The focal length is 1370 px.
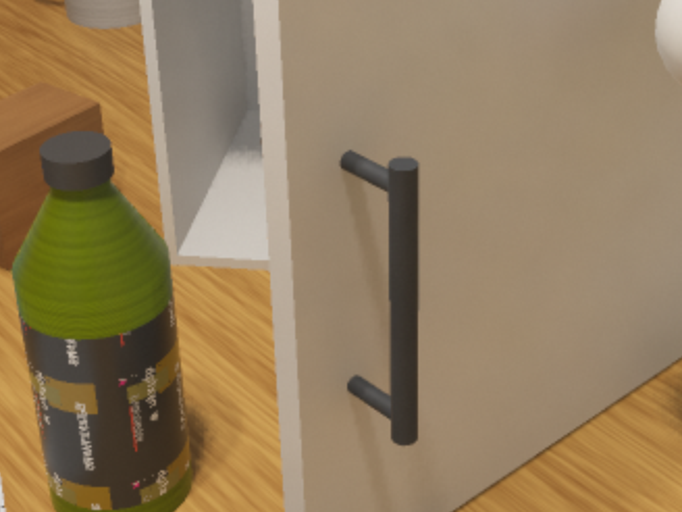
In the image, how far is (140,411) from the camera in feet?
2.03

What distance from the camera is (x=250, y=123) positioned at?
100.0 centimetres

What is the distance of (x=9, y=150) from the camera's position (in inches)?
32.19

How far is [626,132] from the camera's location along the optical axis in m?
0.63

